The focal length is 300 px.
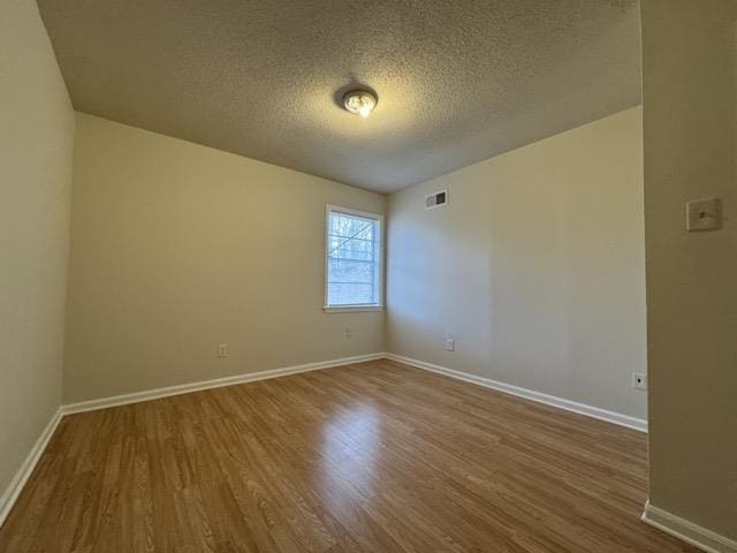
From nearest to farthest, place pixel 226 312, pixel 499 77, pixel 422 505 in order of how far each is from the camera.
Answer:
pixel 422 505
pixel 499 77
pixel 226 312

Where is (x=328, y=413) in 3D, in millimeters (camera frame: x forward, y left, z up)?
(2416, 319, -1096)

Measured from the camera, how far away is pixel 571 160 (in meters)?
2.57

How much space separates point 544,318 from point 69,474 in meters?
3.43

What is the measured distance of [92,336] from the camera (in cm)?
246

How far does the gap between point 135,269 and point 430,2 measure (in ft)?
9.58

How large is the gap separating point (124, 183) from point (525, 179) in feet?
11.9

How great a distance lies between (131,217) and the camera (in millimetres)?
2641

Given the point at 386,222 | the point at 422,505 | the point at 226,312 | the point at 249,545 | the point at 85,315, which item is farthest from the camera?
the point at 386,222

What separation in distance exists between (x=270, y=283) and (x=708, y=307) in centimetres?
332

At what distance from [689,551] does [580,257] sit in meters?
1.90

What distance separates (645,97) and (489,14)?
831 mm

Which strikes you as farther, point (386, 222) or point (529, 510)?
point (386, 222)

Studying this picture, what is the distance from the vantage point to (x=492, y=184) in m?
3.16

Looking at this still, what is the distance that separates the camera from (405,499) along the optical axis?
1.42m

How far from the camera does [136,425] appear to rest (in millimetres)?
2148

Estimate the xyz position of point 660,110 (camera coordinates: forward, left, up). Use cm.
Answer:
(131, -127, 72)

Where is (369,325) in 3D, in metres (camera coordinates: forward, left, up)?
(4.25, -0.01, -0.69)

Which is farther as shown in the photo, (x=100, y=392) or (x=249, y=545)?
(x=100, y=392)

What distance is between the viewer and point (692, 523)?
3.92ft

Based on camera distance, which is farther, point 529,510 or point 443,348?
point 443,348

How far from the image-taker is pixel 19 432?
1494 mm

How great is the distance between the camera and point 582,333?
98.0 inches
